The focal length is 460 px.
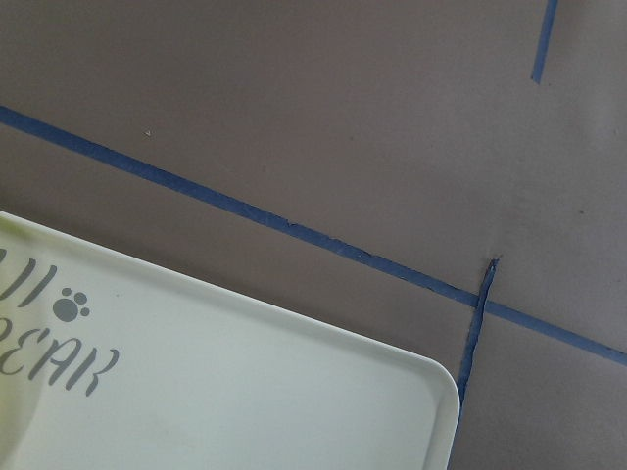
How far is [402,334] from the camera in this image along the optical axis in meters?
0.338

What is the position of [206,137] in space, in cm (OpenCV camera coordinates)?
(-7.3, -6.8, 30.9)

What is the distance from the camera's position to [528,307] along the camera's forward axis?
1.238 ft

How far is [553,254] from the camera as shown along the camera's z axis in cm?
39.2

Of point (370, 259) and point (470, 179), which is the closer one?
point (370, 259)

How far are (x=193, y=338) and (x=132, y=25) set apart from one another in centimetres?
21.0

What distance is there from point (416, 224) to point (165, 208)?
186mm

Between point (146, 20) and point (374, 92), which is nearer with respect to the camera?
point (146, 20)

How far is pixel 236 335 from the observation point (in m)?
0.298

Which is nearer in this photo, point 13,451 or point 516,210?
point 13,451

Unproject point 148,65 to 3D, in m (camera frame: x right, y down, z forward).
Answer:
(-0.110, -0.115, 0.303)

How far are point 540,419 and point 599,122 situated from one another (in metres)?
0.277

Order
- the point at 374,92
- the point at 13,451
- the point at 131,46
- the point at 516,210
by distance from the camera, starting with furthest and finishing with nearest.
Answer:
the point at 516,210 > the point at 374,92 > the point at 131,46 > the point at 13,451

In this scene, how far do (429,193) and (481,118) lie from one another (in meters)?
0.086

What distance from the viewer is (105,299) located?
0.905 ft

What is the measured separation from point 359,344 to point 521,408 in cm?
15.3

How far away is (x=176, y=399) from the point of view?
282 mm

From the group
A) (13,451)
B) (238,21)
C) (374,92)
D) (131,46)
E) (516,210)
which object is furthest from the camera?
(516,210)

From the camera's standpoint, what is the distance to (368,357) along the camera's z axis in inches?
12.79

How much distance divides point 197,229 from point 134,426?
125 millimetres

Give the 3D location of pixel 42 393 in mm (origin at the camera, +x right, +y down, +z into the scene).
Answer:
(-155, 89, 259)

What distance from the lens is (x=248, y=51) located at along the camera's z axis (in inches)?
12.84

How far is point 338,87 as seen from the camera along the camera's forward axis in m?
0.346
